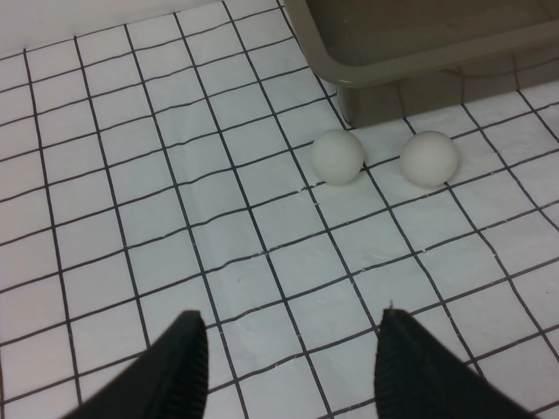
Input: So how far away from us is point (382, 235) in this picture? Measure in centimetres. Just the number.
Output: 37.8
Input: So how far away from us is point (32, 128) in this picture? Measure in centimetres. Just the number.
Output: 45.3
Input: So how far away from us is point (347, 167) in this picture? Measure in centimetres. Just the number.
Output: 38.5
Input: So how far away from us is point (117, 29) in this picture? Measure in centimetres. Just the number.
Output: 51.1
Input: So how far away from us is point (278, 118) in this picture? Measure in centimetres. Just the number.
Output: 44.2
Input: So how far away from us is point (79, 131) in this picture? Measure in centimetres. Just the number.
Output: 44.9
